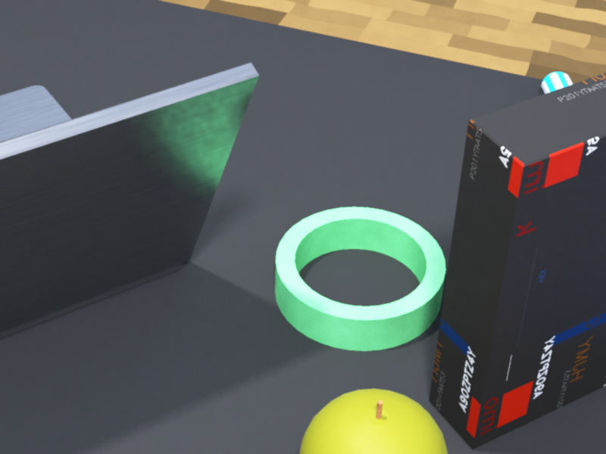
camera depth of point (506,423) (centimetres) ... 68.0
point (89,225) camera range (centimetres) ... 66.2
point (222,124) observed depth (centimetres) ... 64.0
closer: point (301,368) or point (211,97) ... point (211,97)
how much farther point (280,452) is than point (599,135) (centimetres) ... 9.6
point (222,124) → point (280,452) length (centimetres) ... 17.2
